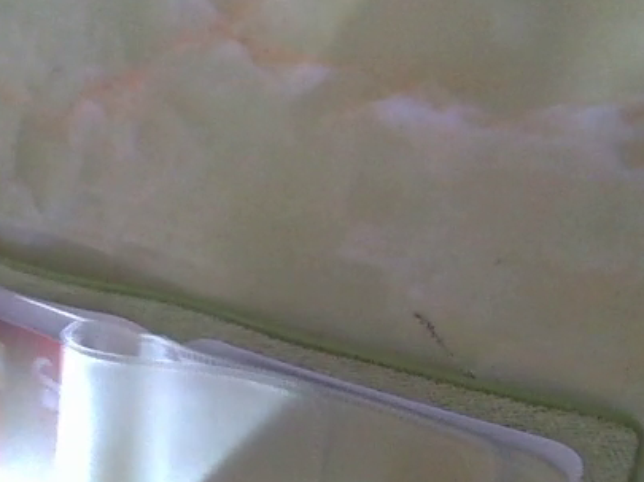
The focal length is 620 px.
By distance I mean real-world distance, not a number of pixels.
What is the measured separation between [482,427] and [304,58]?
2.51 inches

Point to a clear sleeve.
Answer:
[252,441]

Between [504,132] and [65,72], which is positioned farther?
[65,72]

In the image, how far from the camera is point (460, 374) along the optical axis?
0.095 metres

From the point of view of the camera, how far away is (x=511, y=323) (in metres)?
0.091

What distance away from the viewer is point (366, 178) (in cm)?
9.9

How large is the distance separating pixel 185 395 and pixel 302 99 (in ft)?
0.183

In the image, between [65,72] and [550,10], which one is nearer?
[550,10]

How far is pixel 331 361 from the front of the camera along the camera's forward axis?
101 millimetres

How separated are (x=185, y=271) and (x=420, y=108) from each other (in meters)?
0.052

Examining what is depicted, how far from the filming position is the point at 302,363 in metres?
0.102

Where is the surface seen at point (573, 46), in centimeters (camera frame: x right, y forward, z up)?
(3.3, 8.5, 2.5)

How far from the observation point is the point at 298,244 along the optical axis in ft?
0.346

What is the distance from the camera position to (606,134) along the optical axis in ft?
0.277

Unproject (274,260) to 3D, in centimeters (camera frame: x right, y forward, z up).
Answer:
(-0.8, 10.8, -0.3)

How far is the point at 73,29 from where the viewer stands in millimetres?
123

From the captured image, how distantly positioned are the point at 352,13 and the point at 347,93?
0.012m
